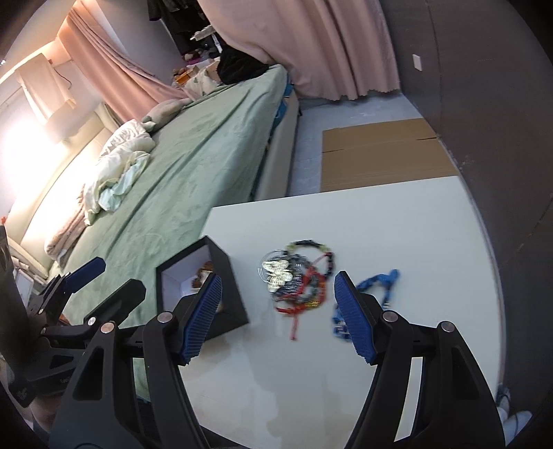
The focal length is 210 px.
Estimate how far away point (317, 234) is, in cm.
28.7
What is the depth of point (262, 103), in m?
0.787
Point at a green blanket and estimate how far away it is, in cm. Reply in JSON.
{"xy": [208, 155], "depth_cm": 61.3}
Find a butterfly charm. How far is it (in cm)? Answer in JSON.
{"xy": [279, 275], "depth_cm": 25.4}
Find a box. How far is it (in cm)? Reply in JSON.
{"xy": [175, 275], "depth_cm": 30.6}
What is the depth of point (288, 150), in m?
1.002
